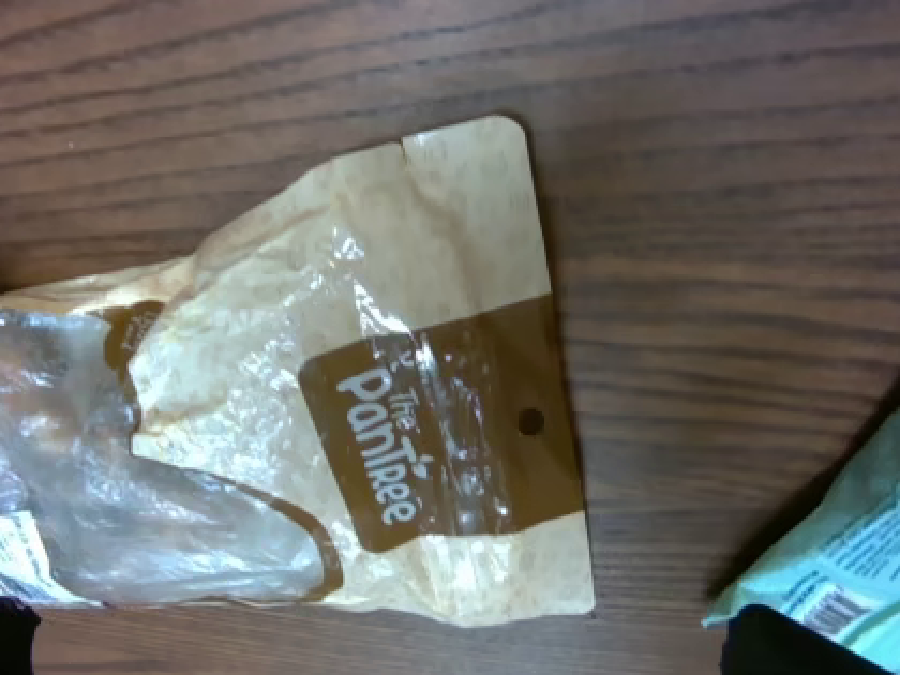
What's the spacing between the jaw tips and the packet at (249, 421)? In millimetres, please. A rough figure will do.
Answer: 93mm
